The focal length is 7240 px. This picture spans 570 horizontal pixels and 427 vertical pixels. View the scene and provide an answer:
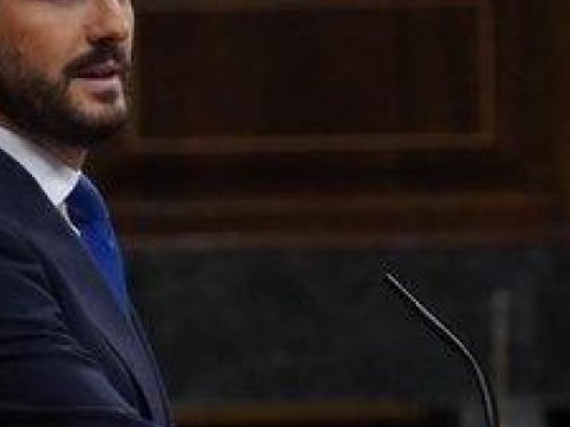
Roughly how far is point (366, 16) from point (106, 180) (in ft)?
1.94

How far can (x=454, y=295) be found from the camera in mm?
13635

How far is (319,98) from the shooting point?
13926 mm

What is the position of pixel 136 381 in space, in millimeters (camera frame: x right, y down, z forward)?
(-111, 126, 5420)

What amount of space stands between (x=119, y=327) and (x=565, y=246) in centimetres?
823

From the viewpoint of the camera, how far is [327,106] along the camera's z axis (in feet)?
45.7

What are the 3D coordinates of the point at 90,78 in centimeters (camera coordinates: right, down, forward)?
(-15, -10, 539)

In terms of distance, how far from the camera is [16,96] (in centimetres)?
542

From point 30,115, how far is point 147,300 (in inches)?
326

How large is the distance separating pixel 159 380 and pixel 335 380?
8.20 meters

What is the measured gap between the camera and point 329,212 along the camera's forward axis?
13924 mm

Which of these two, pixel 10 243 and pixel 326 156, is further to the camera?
pixel 326 156

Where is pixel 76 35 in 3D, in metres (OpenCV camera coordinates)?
(-0.16, -0.13, 5.39)

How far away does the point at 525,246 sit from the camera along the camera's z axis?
44.8 feet

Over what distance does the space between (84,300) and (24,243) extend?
0.32 feet

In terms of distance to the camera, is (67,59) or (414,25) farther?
(414,25)

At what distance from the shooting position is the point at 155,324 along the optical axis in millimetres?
13700

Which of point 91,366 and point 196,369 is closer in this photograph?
point 91,366

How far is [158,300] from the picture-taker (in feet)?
45.0

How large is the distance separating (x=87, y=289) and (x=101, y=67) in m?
0.17

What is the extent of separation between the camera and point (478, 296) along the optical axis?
13.6 metres
